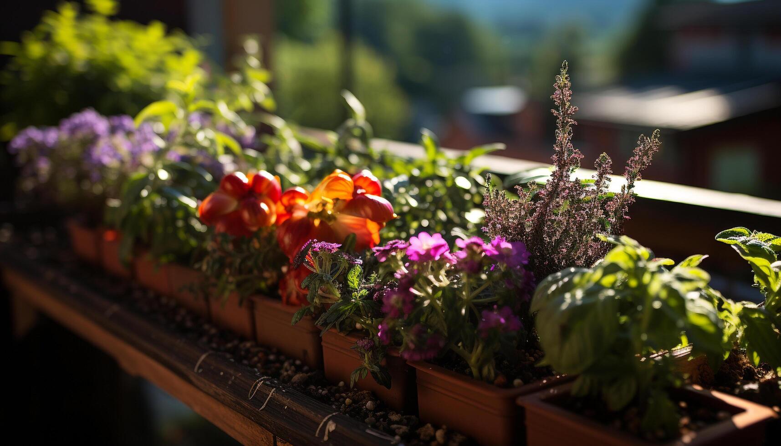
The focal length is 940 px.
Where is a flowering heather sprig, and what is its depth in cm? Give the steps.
Position in the image: (565, 199)
Opposite edges: (529, 266), (656, 130)
Size in the image = √((656 - 529)² + (266 - 130)²) = 186 px
Real size ≈ 18.3 cm
Depth = focal length × real size / size in the image = 940 × 18.3 / 186 = 92.5 cm
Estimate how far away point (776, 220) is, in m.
1.058
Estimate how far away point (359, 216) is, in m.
0.994
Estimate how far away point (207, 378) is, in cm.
105.7
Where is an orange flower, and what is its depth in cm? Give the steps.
Position in the image: (333, 212)
Opposite edges: (276, 223), (387, 201)
Size in the image = √((387 - 276)² + (223 - 201)²) = 113 px
Real size ≈ 12.2 cm
Depth = focal length × real size / size in the image = 940 × 12.2 / 113 = 101.5 cm
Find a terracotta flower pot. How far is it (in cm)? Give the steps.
Position in the image: (351, 361)
Opposite edges: (323, 345), (416, 397)
Size in the image = √((416 - 323)² + (397 - 345)²) = 107 px
Real size ≈ 11.0 cm
Depth = focal length × real size / size in the image = 940 × 11.0 / 107 = 96.6 cm
